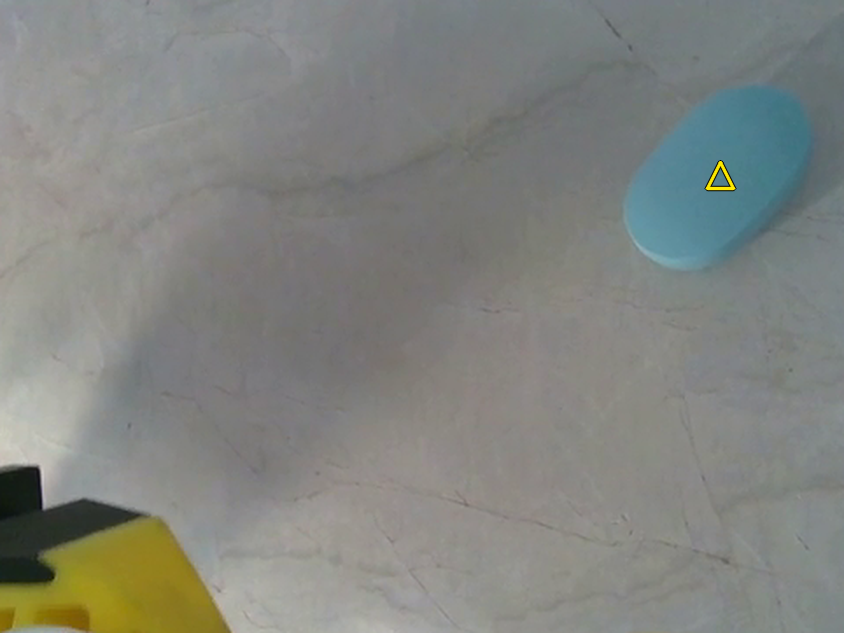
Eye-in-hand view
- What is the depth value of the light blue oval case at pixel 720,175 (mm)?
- 216 millimetres
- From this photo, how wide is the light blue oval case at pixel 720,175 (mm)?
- 42 millimetres
